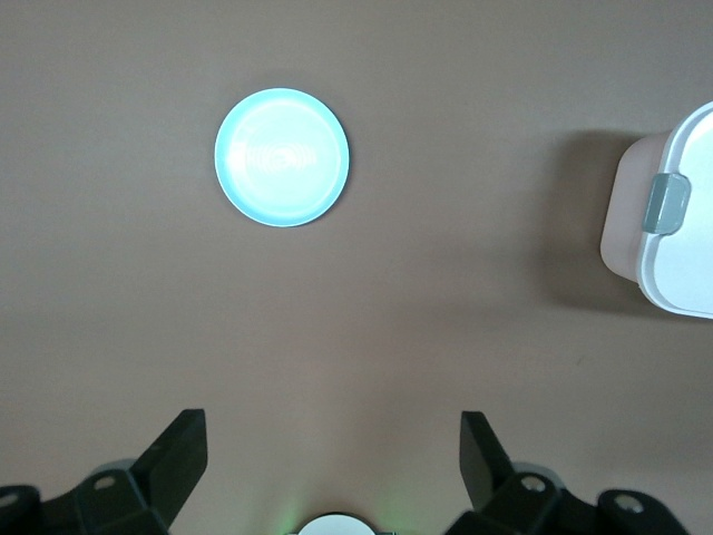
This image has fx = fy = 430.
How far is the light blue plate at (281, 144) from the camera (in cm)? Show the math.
True span ≈ 18.5 cm
Edge pixels: (281, 88), (281, 226)
Span in pixels = 226 - 88 = 138 px
Depth = focal length · true span / span in pixels = 430 · 18.5 / 138 = 57.6 cm
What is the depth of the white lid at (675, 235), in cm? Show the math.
True span ≈ 20.4 cm
Edge pixels: (675, 128), (675, 312)
Span in pixels = 312 - 128 = 184 px
Depth = focal length · true span / span in pixels = 430 · 20.4 / 184 = 47.7 cm
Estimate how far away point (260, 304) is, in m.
0.648
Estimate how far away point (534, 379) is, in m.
0.669
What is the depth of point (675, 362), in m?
0.662
